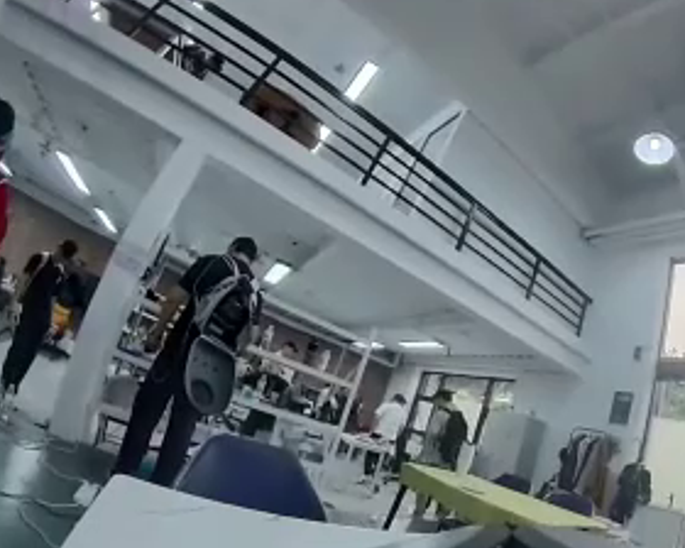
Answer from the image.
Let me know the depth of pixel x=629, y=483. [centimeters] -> It's roughly 281.1 cm from the lens.
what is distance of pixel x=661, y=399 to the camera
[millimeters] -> It's about 3317 mm away.
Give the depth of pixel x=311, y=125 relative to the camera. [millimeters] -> Its depth is about 3851 mm.
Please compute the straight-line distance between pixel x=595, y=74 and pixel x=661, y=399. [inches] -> They're about 178.1 in apart.
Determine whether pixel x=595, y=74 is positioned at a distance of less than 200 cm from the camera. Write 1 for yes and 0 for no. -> 0
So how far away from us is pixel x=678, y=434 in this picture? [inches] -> It's 114.3 in away.
